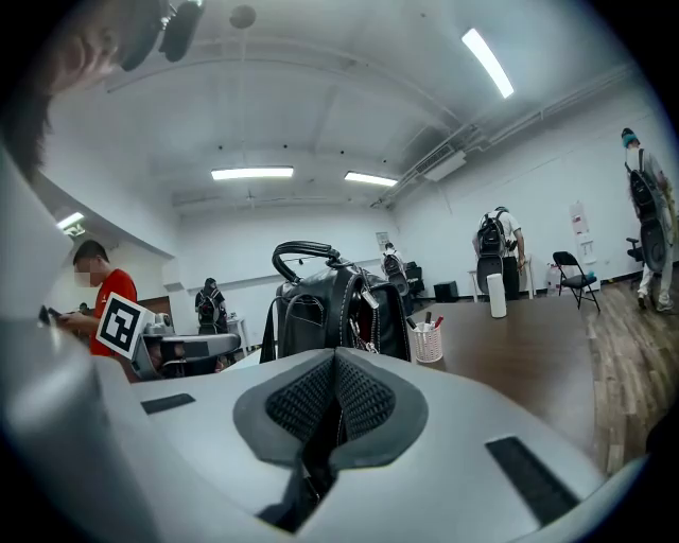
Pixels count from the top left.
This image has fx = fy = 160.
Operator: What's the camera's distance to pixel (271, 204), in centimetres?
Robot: 355.0 centimetres
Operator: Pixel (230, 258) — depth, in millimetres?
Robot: 3091 millimetres
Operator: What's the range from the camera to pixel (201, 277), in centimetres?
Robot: 280.1 centimetres
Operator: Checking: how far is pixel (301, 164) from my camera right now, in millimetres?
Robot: 2855 millimetres
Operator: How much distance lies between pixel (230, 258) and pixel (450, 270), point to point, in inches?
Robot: 200.8 inches
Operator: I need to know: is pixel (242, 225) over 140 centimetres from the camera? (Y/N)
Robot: Y
